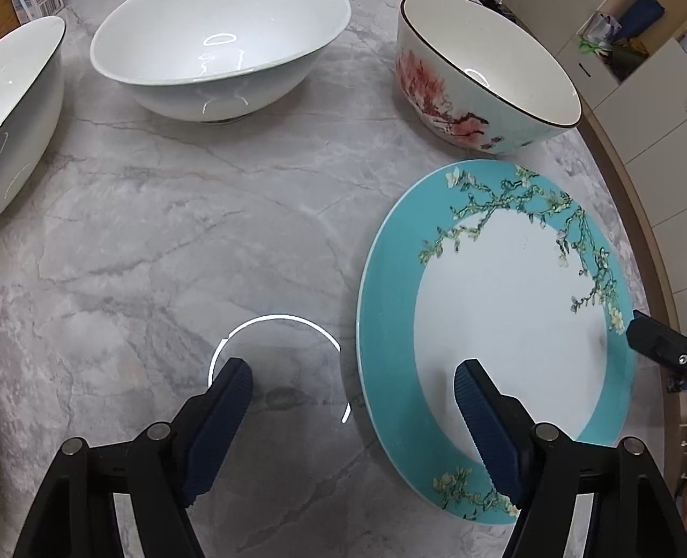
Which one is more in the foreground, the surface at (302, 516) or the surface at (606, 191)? the surface at (302, 516)
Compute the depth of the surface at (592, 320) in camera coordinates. roughly 0.161 m
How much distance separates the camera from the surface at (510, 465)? roughly 0.066 m
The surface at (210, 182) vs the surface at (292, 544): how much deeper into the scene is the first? roughly 0.037 m
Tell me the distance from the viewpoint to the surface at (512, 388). roughly 0.141 m
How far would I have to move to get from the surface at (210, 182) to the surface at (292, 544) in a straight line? roughly 0.164 m
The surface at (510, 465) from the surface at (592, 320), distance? roughly 0.148 m
